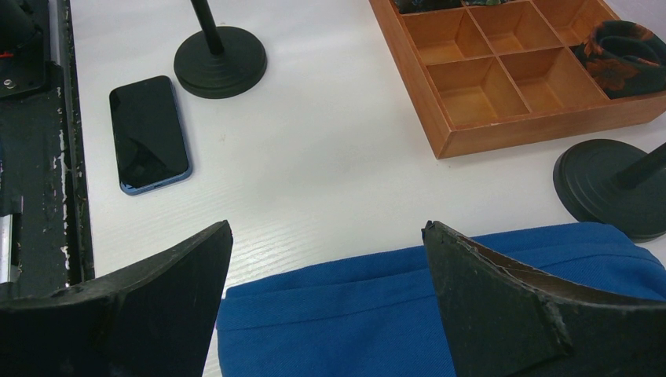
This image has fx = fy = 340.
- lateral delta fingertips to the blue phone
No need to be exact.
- It's 19 cm to the left.
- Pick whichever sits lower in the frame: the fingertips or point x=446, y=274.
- In the frame, point x=446, y=274 appears lower than the fingertips.
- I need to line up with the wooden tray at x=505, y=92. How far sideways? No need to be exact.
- Looks like 19 cm to the right.
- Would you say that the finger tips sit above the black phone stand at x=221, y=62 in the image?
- No.
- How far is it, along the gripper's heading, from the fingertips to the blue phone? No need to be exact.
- That'd be 19 cm.
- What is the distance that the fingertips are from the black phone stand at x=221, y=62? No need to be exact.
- About 33 cm straight-line.
